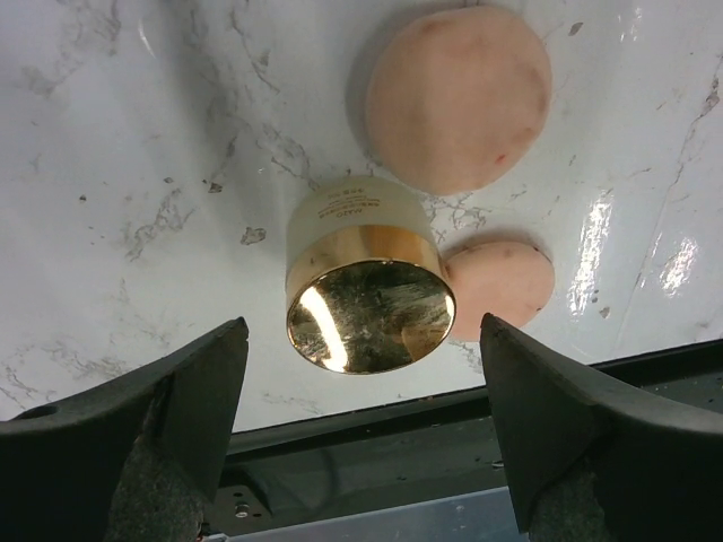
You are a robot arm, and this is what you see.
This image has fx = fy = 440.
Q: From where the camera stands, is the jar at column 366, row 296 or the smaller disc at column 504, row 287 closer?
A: That's the jar.
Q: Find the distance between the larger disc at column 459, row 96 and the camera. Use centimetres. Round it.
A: The larger disc at column 459, row 96 sits about 13 centimetres away.
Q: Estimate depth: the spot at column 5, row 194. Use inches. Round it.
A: The spot at column 5, row 194 sits about 6 inches away.
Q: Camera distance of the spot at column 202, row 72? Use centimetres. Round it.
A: Estimated at 13 centimetres.
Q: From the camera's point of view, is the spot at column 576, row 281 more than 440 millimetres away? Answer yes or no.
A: No
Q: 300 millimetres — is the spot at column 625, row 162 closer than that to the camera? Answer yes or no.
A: Yes
